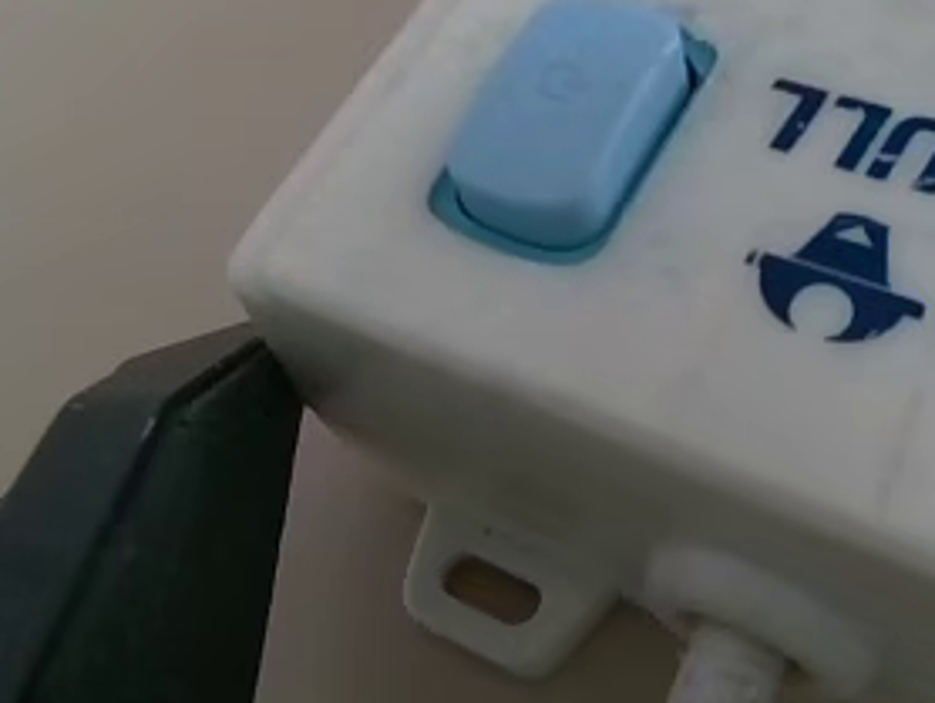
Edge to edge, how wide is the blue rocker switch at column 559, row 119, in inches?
0.5 in
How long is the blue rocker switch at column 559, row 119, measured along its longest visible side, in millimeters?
18 mm
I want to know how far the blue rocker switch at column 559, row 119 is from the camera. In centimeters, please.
8.2 cm
